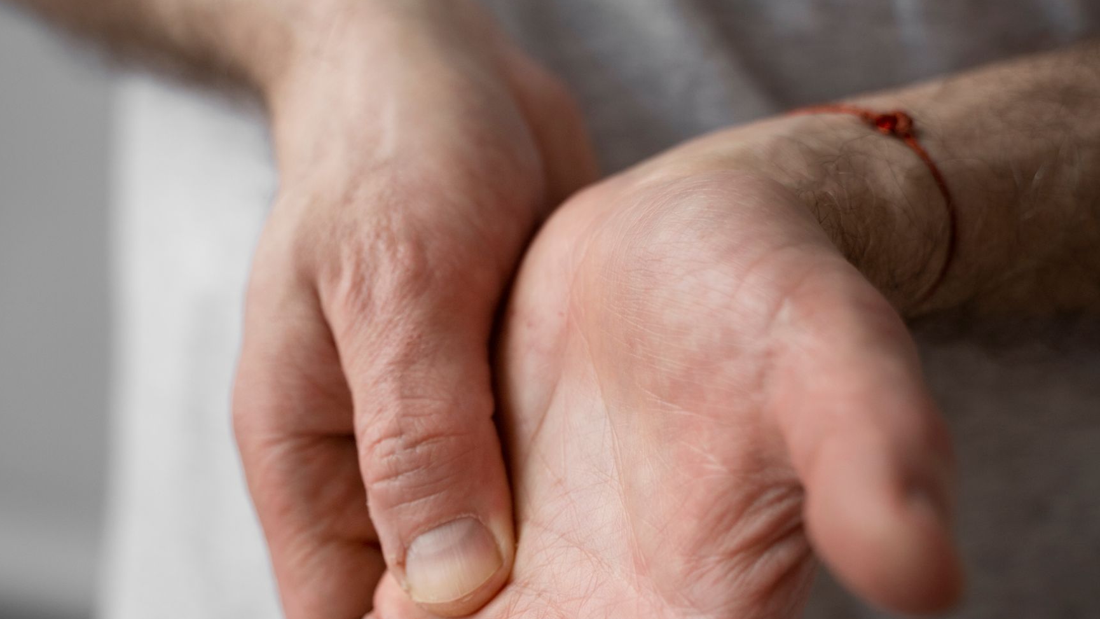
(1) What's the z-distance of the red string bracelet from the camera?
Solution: about 16.4 inches
